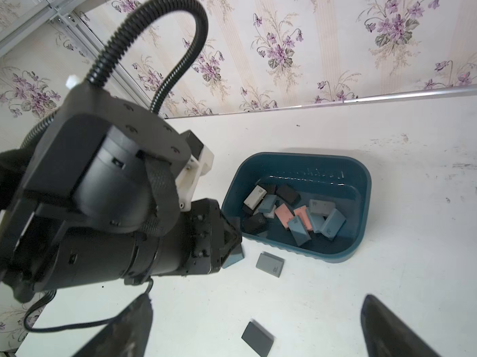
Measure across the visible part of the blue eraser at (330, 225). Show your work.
Real size ≈ 4.5 cm
Edges: (324, 236), (340, 212)
Size in the image = √((340 - 324)² + (236 - 212)²) = 29 px
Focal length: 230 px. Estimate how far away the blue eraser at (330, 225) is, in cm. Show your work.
Depth = focal length · real size / size in the image = 230 · 4.5 / 29 = 35.7 cm
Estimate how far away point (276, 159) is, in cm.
45.6
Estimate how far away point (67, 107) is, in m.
0.106
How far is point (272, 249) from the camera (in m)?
0.417
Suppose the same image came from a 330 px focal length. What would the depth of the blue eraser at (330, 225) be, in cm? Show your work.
Depth = focal length · real size / size in the image = 330 · 4.5 / 29 = 51.2 cm
